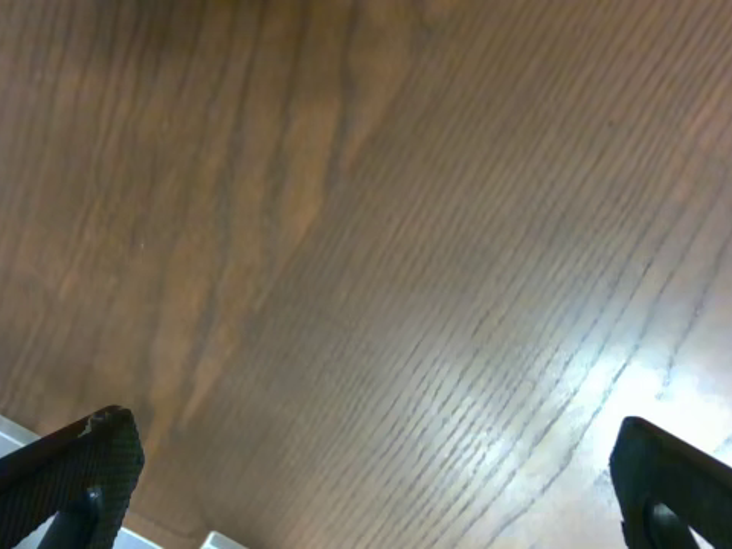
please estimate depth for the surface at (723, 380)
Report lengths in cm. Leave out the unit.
21.6
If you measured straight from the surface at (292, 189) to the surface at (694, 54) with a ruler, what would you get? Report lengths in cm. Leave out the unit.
16.7
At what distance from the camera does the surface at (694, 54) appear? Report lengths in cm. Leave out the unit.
18.6
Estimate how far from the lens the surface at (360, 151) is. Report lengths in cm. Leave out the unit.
20.7
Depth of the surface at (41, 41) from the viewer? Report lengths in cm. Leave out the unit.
20.9
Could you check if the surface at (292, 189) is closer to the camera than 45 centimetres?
Yes.
